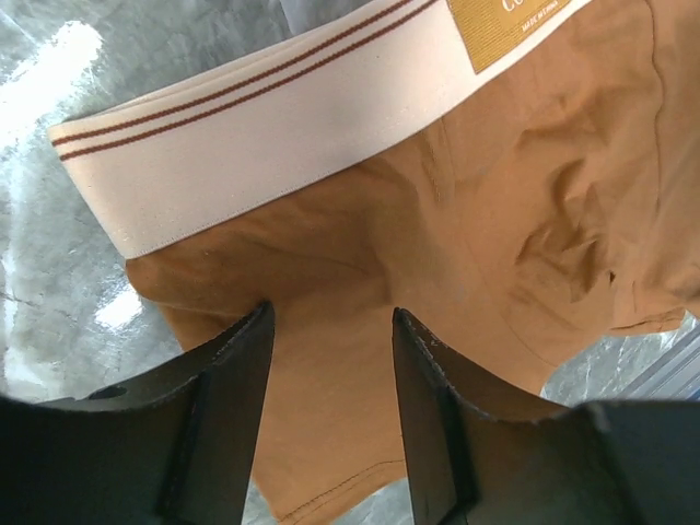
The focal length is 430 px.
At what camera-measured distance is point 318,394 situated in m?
0.171

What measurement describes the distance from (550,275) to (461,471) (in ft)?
0.482

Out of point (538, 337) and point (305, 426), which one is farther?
point (538, 337)

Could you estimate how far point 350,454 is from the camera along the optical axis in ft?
0.635

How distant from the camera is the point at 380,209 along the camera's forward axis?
0.468 feet

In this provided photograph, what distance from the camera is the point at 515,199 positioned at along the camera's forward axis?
0.168 meters

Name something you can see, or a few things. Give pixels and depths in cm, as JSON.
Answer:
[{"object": "pale waistband", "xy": [252, 142], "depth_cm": 12.1}]

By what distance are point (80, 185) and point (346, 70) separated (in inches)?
3.09

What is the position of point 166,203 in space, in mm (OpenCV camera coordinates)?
(-52, -17, 121)

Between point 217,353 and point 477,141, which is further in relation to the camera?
point 477,141

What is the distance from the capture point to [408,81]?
0.410 feet

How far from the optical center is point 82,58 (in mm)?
102

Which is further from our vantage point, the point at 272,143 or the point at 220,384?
the point at 272,143

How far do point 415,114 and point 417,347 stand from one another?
7.1 centimetres

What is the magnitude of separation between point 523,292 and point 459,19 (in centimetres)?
11.5

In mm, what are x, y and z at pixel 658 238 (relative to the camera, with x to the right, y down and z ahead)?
(152, -13, 207)

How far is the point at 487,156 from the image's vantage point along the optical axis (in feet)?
0.501

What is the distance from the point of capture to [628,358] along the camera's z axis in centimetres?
25.8
